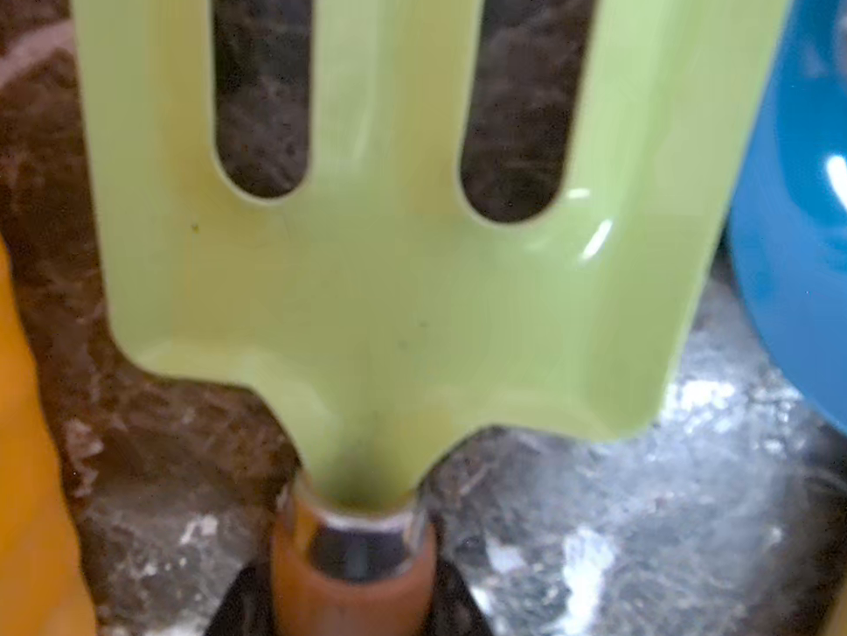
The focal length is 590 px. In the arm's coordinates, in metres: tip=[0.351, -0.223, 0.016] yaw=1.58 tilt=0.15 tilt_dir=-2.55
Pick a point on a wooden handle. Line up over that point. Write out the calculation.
Wooden handle: pixel (346, 629)
Spot straight below the gripper: (348, 594)
Error right in the image ≈ 0.001 m
Error up in the image ≈ 0.012 m (as if seen from straight overhead; perspective puts the point's pixel below the landing spot)
Image right, in the arm's axes = (cos(yaw), sin(yaw)) = (cos(1.58), sin(1.58)) = (-0.009, 1.000)
Image up, in the arm's axes = (-sin(yaw), cos(yaw)) = (-1.000, -0.009)
Move = error right · image right + error up · image up = 0.001 · (-0.009, 1.000) + 0.012 · (-1.000, -0.009) = (-0.012, 0.001) m
New position = tip + move = (0.351, -0.223) + (-0.012, 0.001) = (0.339, -0.222) m
Length of the move = √((-0.012)² + 0.001²) = 0.012 m
Lined up to begin with (within 0.02 m)? 0.012 < 0.02, so yes
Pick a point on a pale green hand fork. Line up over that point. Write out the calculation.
Pale green hand fork: pixel (410, 323)
Spot straight below the gripper: (348, 594)
Error right in the image ≈ 0.008 m
Error up in the image ≈ 0.046 m
Image right, in the arm's axes = (cos(yaw), sin(yaw)) = (cos(1.58), sin(1.58)) = (-0.009, 1.000)
Image up, in the arm's axes = (-sin(yaw), cos(yaw)) = (-1.000, -0.009)
Move = error right · image right + error up · image up = 0.008 · (-0.009, 1.000) + 0.046 · (-1.000, -0.009) = (-0.046, 0.008) m
New position = tip + move = (0.351, -0.223) + (-0.046, 0.008) = (0.305, -0.215) m
Length of the move = √((-0.046)² + 0.008²) = 0.047 m
Lined up to begin with (within 0.02 m)? 0.047 ≥ 0.02, so no
